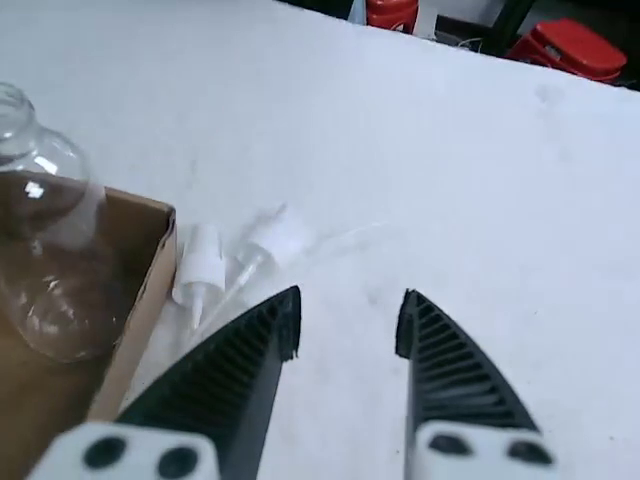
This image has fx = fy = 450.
distance from camera to the spot at pixel x=539, y=462?
It's 72 mm away.

distance from camera to the spot at pixel x=46, y=56?
It's 302 mm away.

distance from camera to the spot at pixel x=238, y=36?
It's 375 mm away.

distance from camera to the spot at pixel x=119, y=99?
It's 293 mm away.

